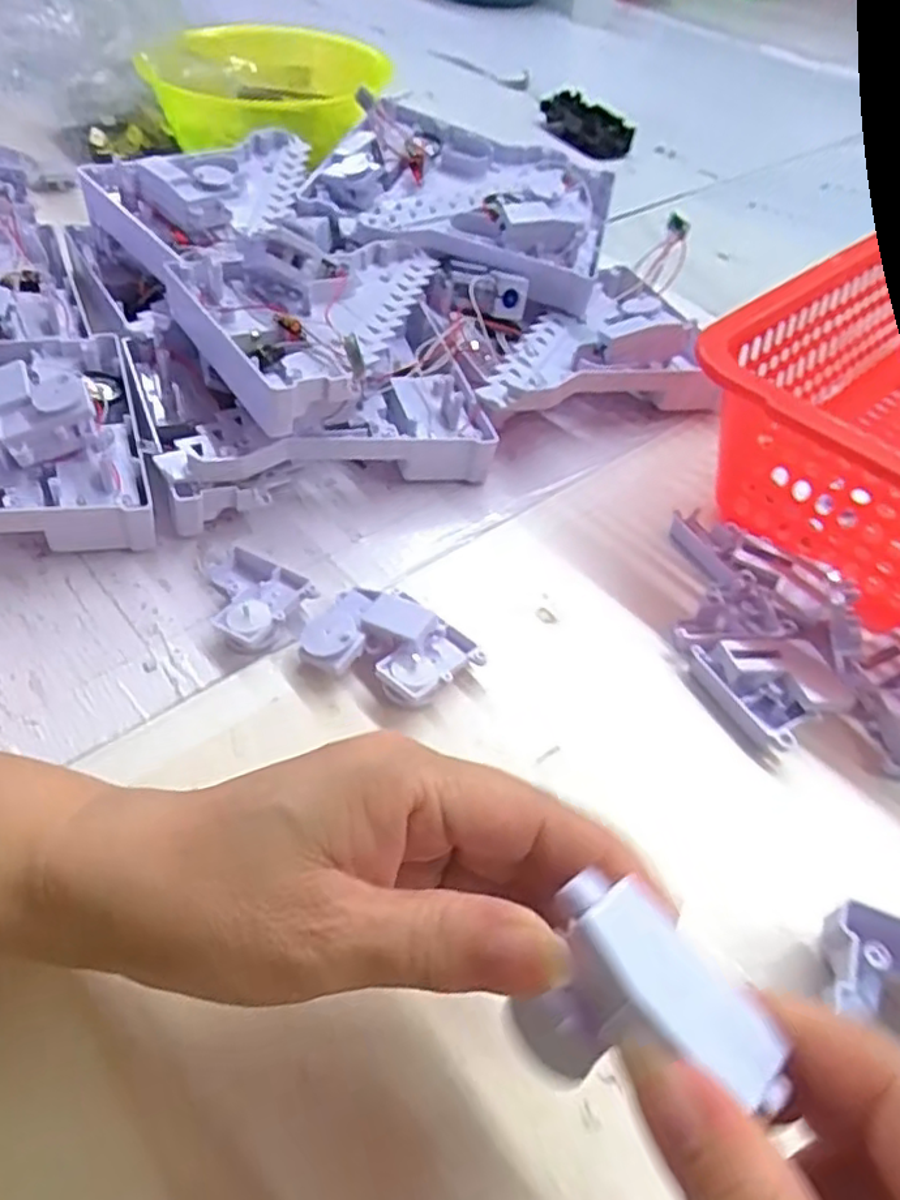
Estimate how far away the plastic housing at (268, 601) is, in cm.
33.3
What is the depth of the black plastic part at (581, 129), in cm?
73.9
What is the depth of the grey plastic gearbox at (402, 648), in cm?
31.4
